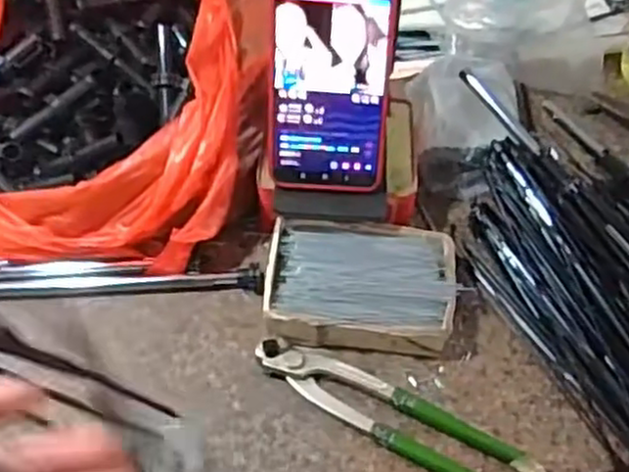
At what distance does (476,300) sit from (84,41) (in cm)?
35.6

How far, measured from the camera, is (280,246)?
1.682 feet

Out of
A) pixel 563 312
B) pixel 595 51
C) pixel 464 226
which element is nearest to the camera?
pixel 563 312

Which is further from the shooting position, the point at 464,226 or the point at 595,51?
the point at 595,51

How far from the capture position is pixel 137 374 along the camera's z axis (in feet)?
1.577

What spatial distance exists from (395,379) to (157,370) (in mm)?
161

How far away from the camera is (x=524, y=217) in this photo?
52.6 centimetres

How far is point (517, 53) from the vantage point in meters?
0.668

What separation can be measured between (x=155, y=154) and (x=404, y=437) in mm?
250

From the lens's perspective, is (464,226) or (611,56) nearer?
(464,226)

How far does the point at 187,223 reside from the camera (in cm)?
49.8

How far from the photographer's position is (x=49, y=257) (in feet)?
1.646

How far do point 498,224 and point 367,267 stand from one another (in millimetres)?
117

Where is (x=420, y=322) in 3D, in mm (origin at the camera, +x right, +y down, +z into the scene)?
(72, 59, 474)

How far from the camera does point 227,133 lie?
19.61 inches

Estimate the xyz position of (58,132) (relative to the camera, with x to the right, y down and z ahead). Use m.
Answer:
(-0.190, -0.075, 0.559)

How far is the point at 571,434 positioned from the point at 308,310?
19.7 cm

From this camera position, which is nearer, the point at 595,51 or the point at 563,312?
the point at 563,312

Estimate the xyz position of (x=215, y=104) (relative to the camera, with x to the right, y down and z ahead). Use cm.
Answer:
(-6.4, -8.6, 49.0)

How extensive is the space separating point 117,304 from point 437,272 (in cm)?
22.7

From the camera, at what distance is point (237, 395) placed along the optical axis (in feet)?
1.578

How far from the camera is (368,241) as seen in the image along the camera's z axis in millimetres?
508

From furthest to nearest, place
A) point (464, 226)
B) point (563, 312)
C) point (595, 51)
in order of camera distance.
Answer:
1. point (595, 51)
2. point (464, 226)
3. point (563, 312)
